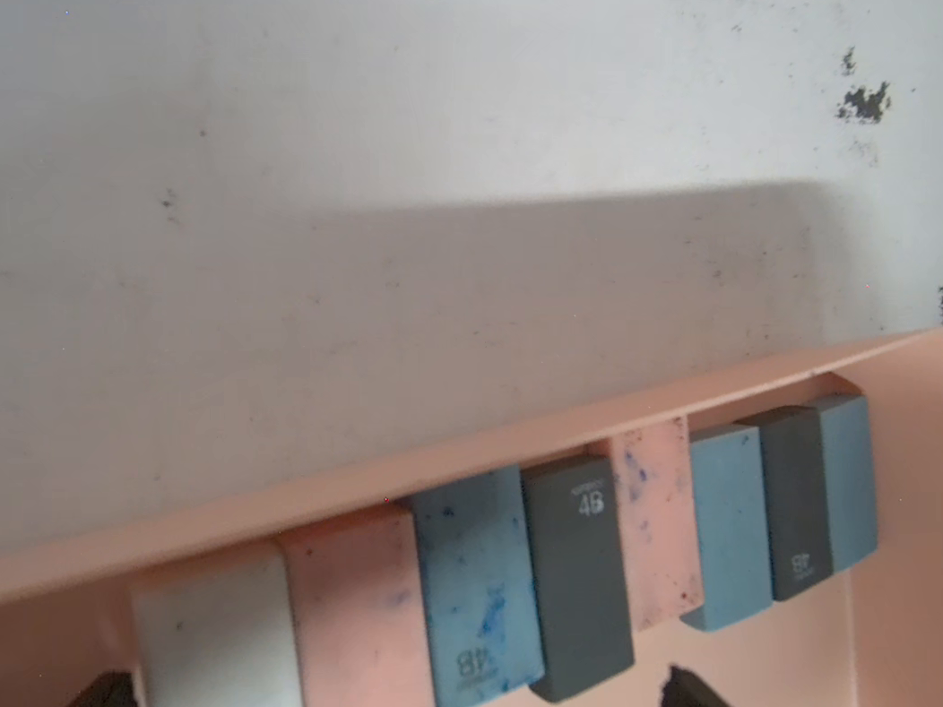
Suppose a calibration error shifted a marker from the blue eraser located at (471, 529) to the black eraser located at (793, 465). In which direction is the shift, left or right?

Right.

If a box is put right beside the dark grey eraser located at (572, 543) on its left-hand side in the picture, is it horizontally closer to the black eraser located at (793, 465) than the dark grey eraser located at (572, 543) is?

No.

